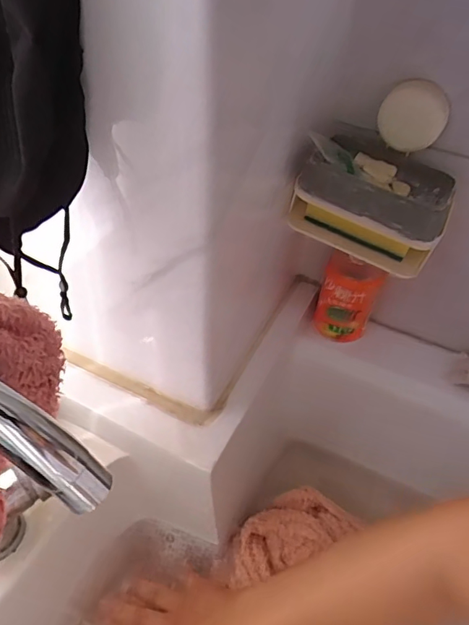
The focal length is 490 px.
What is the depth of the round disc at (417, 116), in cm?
42.4
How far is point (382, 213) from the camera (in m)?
0.402
